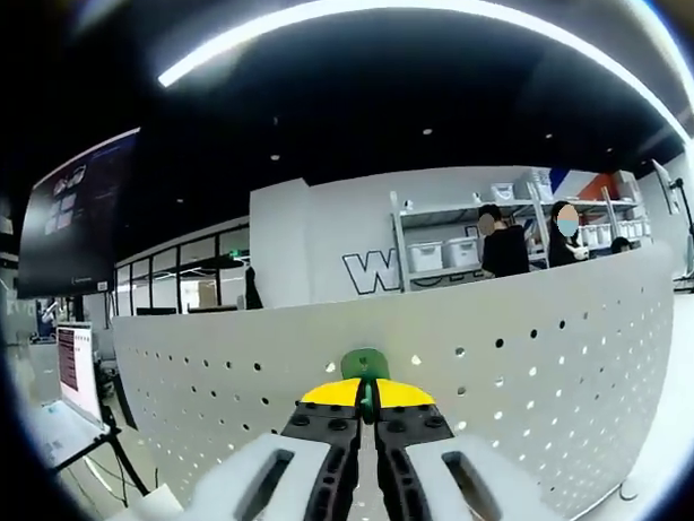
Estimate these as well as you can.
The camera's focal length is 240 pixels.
Please report the distance between the lens and the green hook seen at x=364, y=363.
12.0 cm
Could you estimate how far the spot at x=458, y=214 is from the camera?
216.8 cm
Depth reading at the spot at x=213, y=303?
355.6 cm
i need the depth for the spot at x=353, y=363
12.2 cm
Which one is more distant from the lens: the spot at x=382, y=317 or the spot at x=534, y=211?
the spot at x=534, y=211
Tell which is farther away: the spot at x=339, y=394 or the spot at x=296, y=198.
the spot at x=296, y=198
